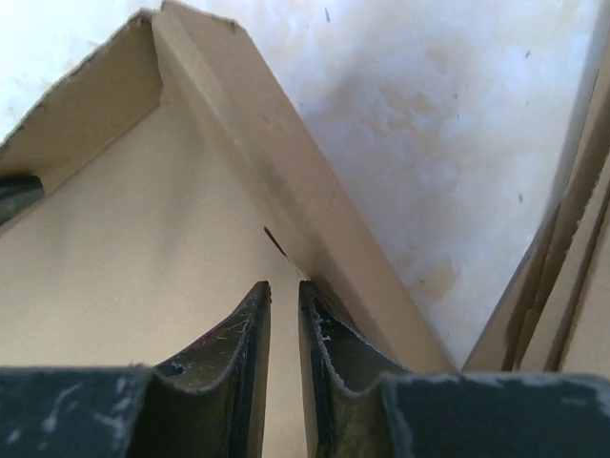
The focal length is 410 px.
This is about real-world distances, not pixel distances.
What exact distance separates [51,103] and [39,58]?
18.9 cm

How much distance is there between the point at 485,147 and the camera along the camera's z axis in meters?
0.167

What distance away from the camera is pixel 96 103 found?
12.0 centimetres

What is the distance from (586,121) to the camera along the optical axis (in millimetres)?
146

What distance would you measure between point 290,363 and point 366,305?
0.268ft

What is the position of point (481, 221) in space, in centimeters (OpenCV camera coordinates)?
(7.3, -0.3, 17.1)

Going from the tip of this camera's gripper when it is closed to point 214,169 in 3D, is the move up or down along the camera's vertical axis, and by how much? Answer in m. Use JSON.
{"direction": "up", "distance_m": 0.045}

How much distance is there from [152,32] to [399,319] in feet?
0.380

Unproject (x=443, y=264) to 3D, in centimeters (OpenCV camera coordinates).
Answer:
(6.0, 1.5, 17.9)

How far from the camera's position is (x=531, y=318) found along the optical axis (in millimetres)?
156

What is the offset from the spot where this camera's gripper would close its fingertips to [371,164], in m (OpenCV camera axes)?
(0.037, -0.050, 0.036)

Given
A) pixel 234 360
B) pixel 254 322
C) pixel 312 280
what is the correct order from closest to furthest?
pixel 234 360 < pixel 254 322 < pixel 312 280

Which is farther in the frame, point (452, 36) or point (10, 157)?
point (452, 36)

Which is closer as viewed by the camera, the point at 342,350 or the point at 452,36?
the point at 342,350

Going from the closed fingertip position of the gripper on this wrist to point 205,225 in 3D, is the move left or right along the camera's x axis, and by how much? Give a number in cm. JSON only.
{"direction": "left", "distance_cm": 3.5}

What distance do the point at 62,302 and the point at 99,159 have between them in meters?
0.087

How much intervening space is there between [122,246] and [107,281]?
0.023 m

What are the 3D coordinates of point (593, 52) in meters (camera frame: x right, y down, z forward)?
(0.105, -0.064, 0.151)

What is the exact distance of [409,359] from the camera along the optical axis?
13.5 cm

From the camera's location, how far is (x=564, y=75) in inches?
6.09

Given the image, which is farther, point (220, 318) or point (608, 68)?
point (220, 318)

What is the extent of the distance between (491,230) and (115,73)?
0.484ft

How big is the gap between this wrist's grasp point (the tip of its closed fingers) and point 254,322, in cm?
4.5

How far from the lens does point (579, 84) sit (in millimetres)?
153

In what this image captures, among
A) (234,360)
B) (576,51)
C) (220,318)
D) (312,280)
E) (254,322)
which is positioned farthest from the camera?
(220,318)

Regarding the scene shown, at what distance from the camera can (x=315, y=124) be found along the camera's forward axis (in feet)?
0.629

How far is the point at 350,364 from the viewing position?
78 mm
